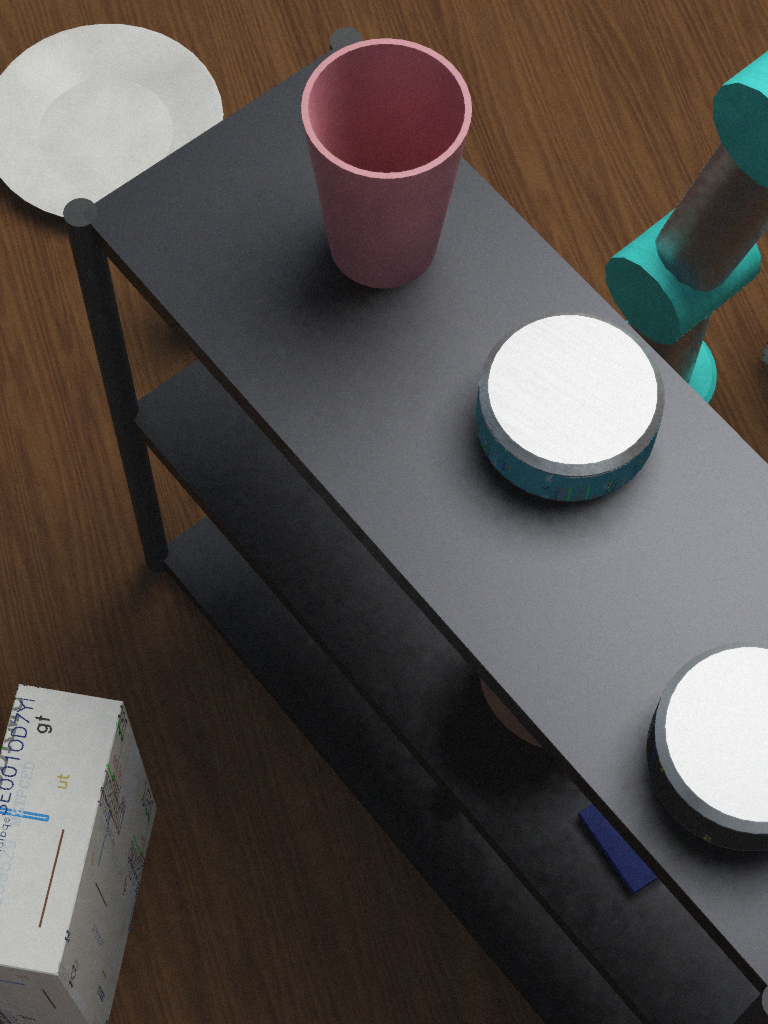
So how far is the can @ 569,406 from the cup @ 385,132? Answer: approximately 16.2 cm
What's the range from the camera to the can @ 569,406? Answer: approximately 89.9 cm
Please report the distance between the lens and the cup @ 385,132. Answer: approximately 94.1 cm
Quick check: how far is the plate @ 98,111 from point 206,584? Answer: approximately 41.2 cm
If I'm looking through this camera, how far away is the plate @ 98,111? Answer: approximately 152.7 cm
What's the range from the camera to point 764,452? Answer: approximately 141.6 cm
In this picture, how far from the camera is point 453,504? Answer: approximately 91.6 cm
